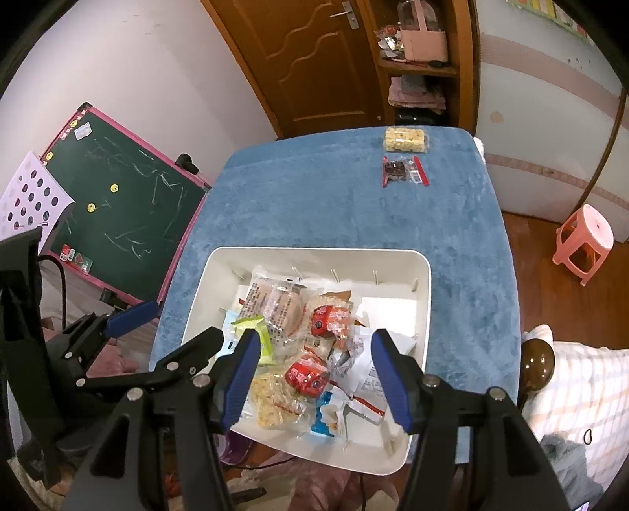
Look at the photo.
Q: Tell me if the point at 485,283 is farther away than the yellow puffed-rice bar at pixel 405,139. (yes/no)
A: no
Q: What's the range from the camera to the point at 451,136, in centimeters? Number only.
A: 41.6
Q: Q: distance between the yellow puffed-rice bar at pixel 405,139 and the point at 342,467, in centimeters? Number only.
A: 53.8
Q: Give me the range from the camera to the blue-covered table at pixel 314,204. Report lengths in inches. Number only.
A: 17.3
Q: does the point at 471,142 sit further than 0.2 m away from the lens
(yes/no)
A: yes
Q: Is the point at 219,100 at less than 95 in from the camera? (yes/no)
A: yes
